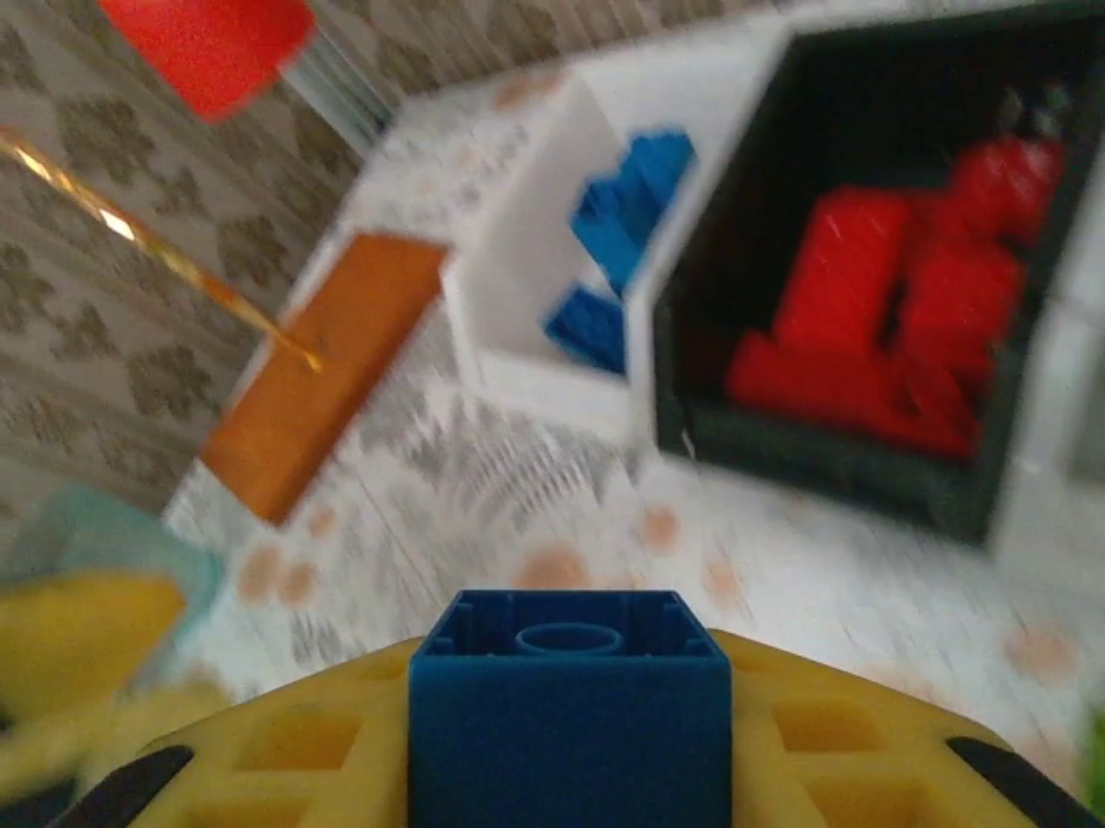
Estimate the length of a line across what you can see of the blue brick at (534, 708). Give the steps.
Actual size: about 3.2 cm
Opposite edges: (410, 708), (731, 708)
Apparent size = 731 - 410 = 321 px
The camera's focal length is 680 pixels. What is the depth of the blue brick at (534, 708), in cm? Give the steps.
Distance = focal length * actual size / apparent size = 680 * 3.2 / 321 = 6.8 cm
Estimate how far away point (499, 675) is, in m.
0.067
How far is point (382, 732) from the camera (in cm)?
6.6
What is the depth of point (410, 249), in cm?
47.1
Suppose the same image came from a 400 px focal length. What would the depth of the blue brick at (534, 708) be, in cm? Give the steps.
Distance = focal length * actual size / apparent size = 400 * 3.2 / 321 = 4.0 cm
